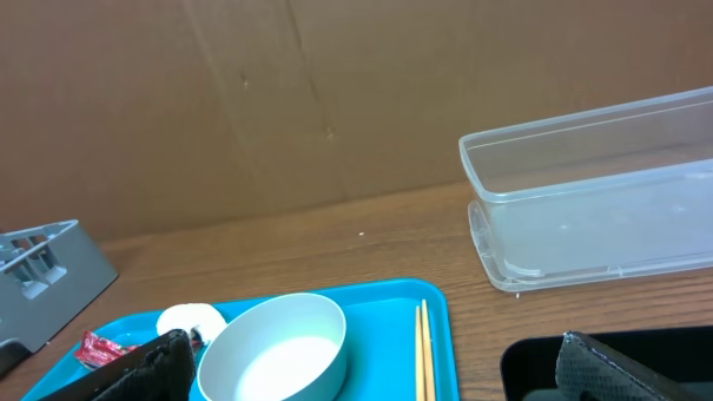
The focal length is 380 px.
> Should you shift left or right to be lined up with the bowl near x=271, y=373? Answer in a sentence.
The bowl near x=271, y=373 is positioned to the gripper's left.
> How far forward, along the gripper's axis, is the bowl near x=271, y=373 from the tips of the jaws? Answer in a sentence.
In the pointing direction, the distance still to close between the jaws and the bowl near x=271, y=373 is 17.5 cm.
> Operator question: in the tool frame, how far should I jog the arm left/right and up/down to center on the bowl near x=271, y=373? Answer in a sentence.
The sideways and vertical offset from the gripper's axis to the bowl near x=271, y=373 is 9.1 cm left and 20.0 cm down.
